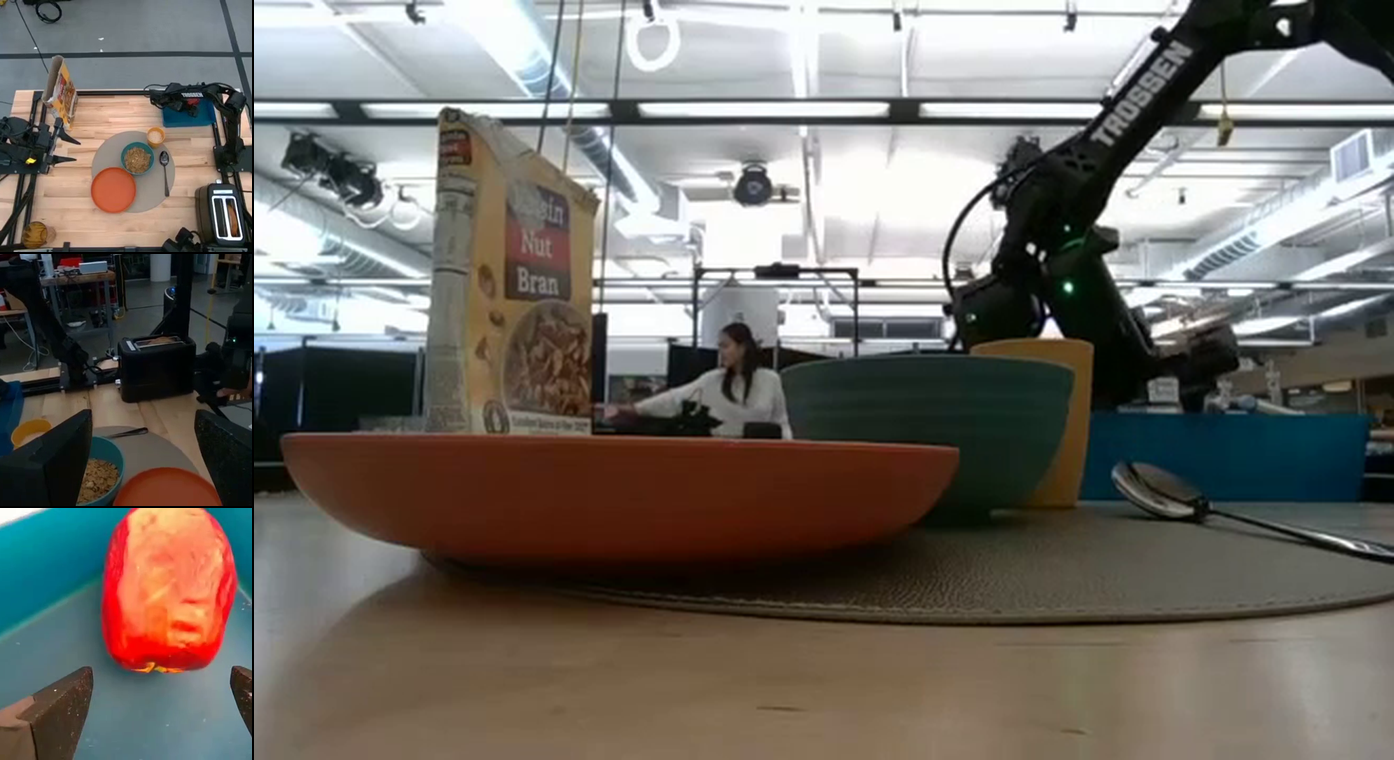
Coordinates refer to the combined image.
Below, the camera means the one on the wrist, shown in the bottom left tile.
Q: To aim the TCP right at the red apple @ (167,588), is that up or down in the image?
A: Up.
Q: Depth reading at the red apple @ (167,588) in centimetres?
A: ~10.4 centimeters.
